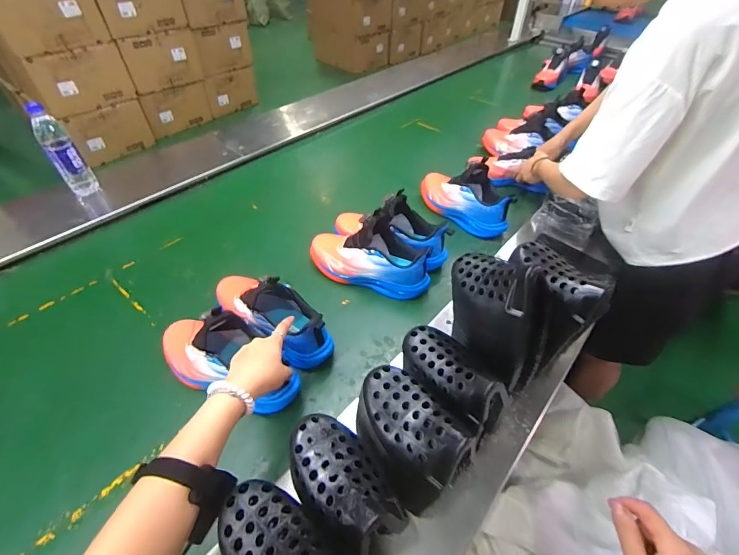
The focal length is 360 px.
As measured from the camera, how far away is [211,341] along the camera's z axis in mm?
625

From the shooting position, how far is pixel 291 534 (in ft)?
1.050

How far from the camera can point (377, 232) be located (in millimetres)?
778

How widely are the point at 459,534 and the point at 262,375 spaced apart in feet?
1.089

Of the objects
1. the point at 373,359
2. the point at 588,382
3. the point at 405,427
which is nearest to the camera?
the point at 405,427

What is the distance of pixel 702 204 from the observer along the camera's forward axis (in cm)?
65.5

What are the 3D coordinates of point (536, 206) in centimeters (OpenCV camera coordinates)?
(46.5, -19.8, 100.5)

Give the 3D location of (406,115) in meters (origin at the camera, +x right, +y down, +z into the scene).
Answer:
(0.146, -0.640, 1.426)

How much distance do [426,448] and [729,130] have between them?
684 mm

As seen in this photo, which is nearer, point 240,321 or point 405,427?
point 405,427

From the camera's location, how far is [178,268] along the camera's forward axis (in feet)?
2.684

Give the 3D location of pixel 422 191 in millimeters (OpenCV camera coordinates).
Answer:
(149, -241, 1006)

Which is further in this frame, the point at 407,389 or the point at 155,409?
the point at 155,409

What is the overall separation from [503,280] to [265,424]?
42.8 centimetres

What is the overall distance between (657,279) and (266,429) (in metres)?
1.168

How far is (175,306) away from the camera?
750mm

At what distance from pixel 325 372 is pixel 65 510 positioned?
1.332ft

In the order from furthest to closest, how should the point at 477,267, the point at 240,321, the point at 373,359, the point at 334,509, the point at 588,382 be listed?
the point at 588,382, the point at 373,359, the point at 240,321, the point at 477,267, the point at 334,509

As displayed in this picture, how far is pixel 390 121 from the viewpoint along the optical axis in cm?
139.7

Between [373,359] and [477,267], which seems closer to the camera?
[477,267]

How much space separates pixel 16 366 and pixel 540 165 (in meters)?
1.171

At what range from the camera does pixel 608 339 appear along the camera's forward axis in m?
1.264

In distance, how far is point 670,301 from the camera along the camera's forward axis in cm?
101.8
